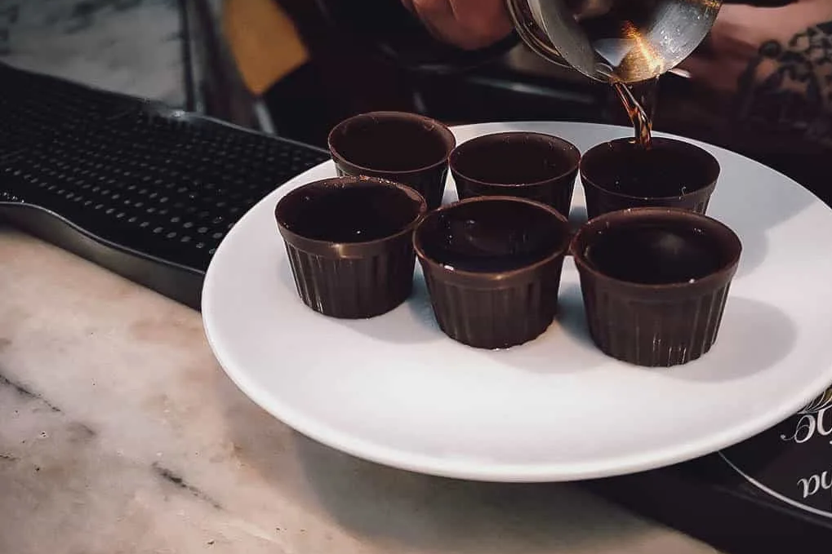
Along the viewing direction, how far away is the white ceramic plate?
29 cm, roughly.
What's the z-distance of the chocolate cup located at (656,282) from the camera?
About 30 cm from the camera.
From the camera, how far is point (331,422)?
Somewhere near 27 cm.
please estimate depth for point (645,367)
About 29 cm from the camera.
